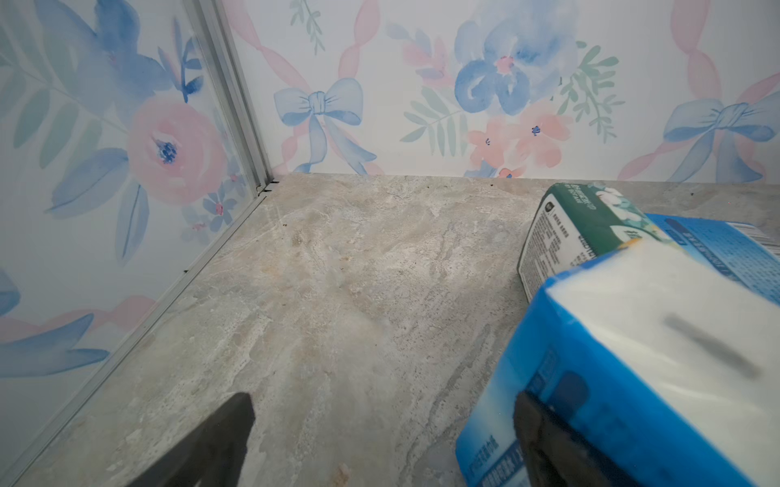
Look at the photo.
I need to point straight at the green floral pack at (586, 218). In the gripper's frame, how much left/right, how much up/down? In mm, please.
right by 130 millimetres, up by 25 millimetres

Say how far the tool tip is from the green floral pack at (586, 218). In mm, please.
167 millimetres

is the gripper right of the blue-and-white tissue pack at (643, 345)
no

